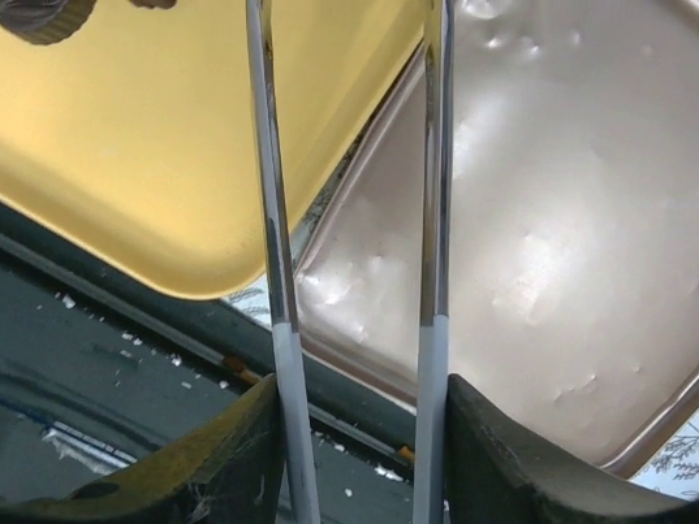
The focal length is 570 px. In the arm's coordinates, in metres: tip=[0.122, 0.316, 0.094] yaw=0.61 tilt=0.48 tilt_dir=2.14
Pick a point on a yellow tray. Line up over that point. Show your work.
Yellow tray: at (94, 126)
Where the gripper would land: (360, 280)
Error right in the picture ≈ -0.095 m
Error up in the picture ≈ 0.061 m
Picture right, in the arm's axes = (cos(yaw), sin(yaw)) = (cos(0.61), sin(0.61)) = (0.820, 0.573)
Picture up, in the arm's axes = (-sin(yaw), cos(yaw)) = (-0.573, 0.820)
Move = error right · picture right + error up · picture up = -0.095 · (0.820, 0.573) + 0.061 · (-0.573, 0.820) = (-0.113, -0.004) m
New position = tip + move = (0.122, 0.316) + (-0.113, -0.004) = (0.009, 0.312) m
Distance to move = √((-0.113)² + (-0.004)²) = 0.113 m
Lined up before the move (within 0.02 m)? 0.113 ≥ 0.02, so no
